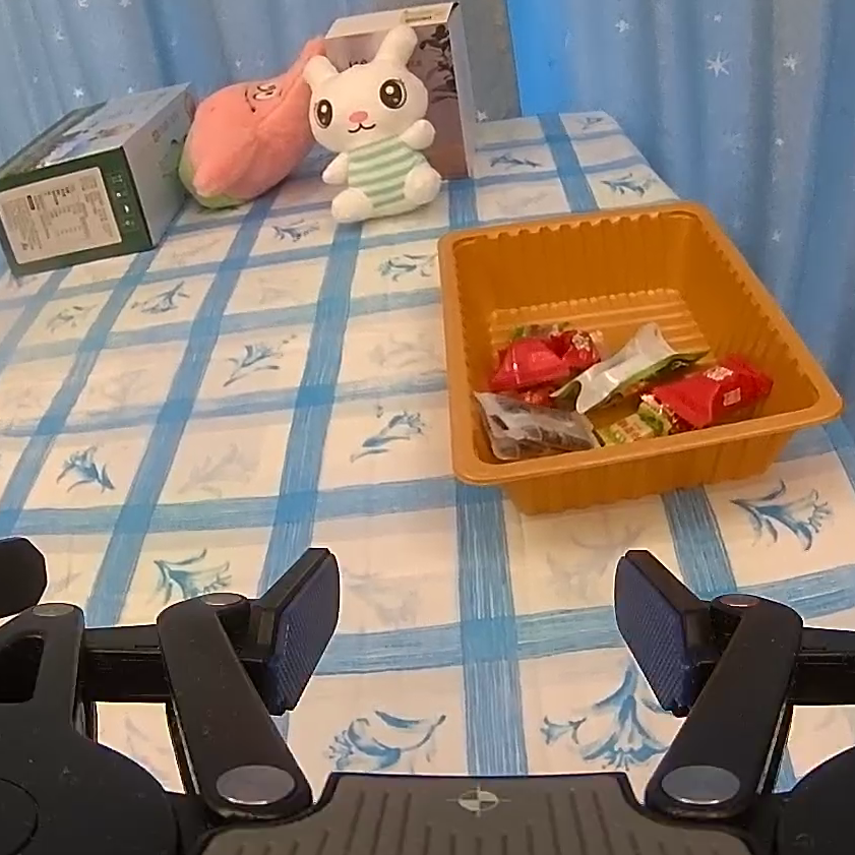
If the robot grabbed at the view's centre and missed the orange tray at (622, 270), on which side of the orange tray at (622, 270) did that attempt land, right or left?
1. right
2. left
2.
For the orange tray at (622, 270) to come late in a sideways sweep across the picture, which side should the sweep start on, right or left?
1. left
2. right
1.
